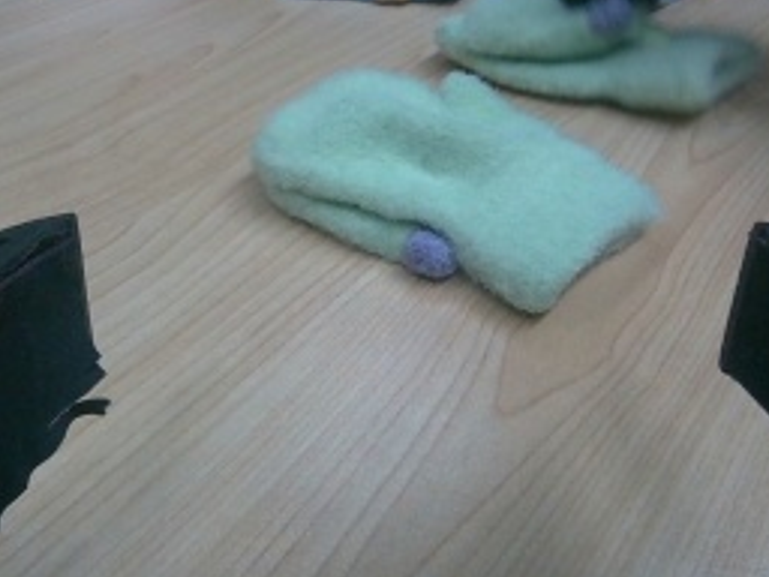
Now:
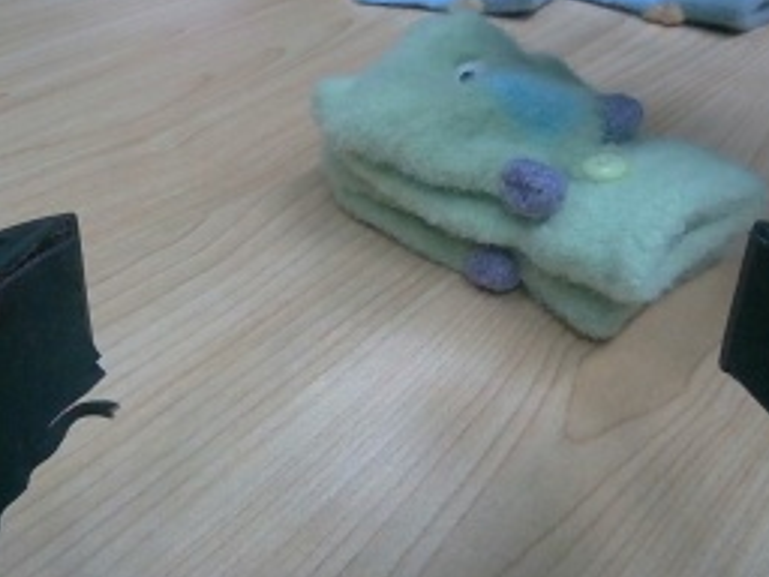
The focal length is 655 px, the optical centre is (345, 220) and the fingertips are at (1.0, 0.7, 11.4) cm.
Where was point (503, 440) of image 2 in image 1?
[435, 419]
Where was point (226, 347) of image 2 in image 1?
[160, 347]
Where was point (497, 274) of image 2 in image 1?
[435, 262]
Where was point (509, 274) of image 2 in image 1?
[447, 260]
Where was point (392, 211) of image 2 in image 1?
[327, 208]
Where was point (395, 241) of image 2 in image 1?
[328, 235]
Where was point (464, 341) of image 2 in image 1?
[395, 326]
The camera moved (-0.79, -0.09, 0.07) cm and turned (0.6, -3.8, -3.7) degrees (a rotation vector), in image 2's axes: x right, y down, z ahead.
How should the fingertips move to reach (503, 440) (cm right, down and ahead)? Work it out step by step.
Same point in image 1: (435, 419)
Lens distortion: small
Corrected for the turn = (435, 419) rotated by (-0.6, 3.8, 3.7) degrees = (467, 436)
Disparity in x = 467 - 503 = -36 px
Pixels from centre = 467 - 345 = 122 px
Depth = (focal length × move right - pixels from centre × move ahead) / disparity = (655 × (-0.79) - 122 × 0.07) / (-36) = (-517.45 - 8.54) / (-36) = -525.99 / (-36) = 14.6 cm
Right of the camera = (x - centre x) × depth / focal length = (503 - 345) × 14.6 / 655 = 3.5 cm
Down from the camera = (y - centre y) × depth / focal length = (440 - 220) × 14.6 / 655 = 4.9 cm
From the fingertips = (right, down, depth) - fingertips = (3.5, 4.9, 14.6) - (1.0, 0.7, 11.4) = (2.5, 4.2, 3.2) cm
Between the fingers? no
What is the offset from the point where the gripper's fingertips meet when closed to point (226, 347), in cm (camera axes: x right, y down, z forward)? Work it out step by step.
Same point in image 1: (160, 347)
Lens distortion: small
Corrected for the turn = (160, 347) rotated by (-0.6, 3.8, 3.7) degrees = (198, 341)
Disparity in x = 198 - 226 = -28 px
Pixels from centre = 198 - 345 = -147 px
Depth = (focal length × move right - pixels from centre × move ahead) / disparity = (655 × (-0.79) - (-147) × 0.07) / (-28) = (-517.45 - (-10.29)) / (-28) = -507.16 / (-28) = 18.1 cm
Right of the camera = (x - centre x) × depth / focal length = (226 - 345) × 18.1 / 655 = -3.3 cm
Down from the camera = (y - centre y) × depth / focal length = (347 - 220) × 18.1 / 655 = 3.5 cm
From the fingertips = (right, down, depth) - fingertips = (-3.3, 3.5, 18.1) - (1.0, 0.7, 11.4) = (-4.3, 2.8, 6.7) cm
Between the fingers? no
